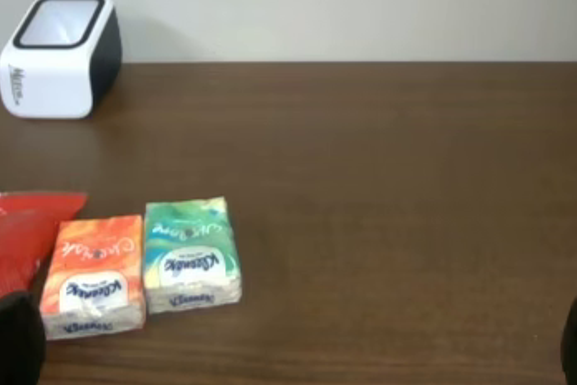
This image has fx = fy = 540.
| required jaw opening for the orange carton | 5.0 cm |
